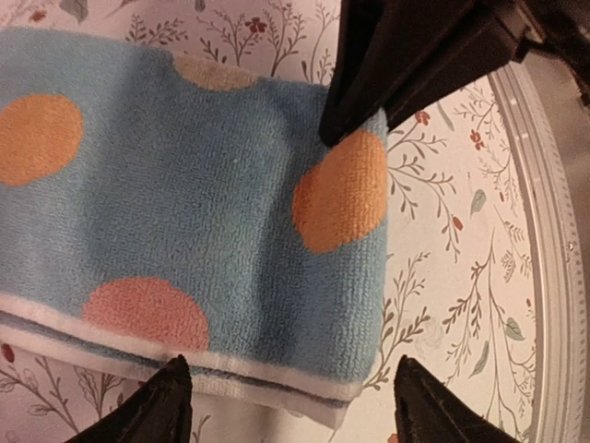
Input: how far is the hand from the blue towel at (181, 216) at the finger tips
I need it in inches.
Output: 2.7
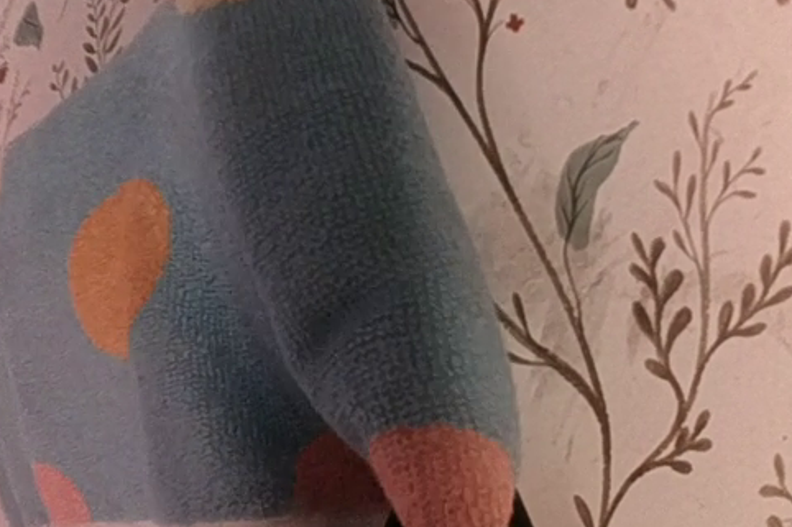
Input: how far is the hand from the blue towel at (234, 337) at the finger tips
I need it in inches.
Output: 2.1
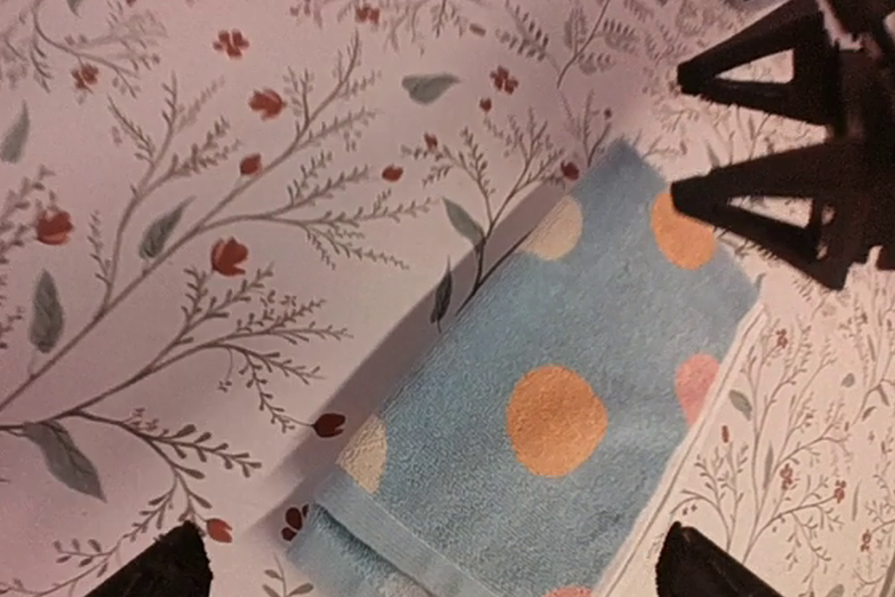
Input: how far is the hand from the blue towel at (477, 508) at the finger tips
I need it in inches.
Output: 4.0
